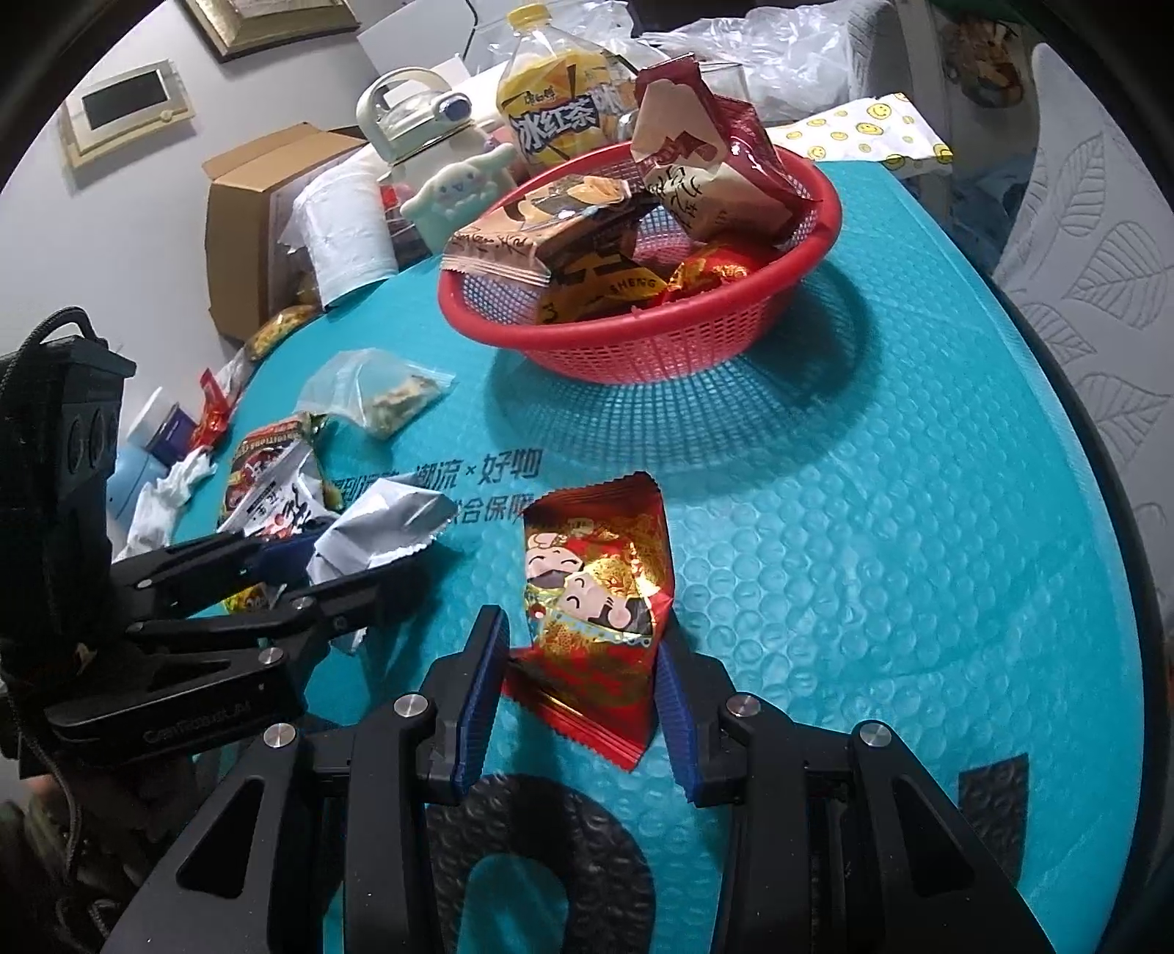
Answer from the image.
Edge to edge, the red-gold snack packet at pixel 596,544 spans 3.4 cm.
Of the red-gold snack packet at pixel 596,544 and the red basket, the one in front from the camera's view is the red-gold snack packet.
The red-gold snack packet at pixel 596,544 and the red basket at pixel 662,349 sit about 7.3 cm from each other.
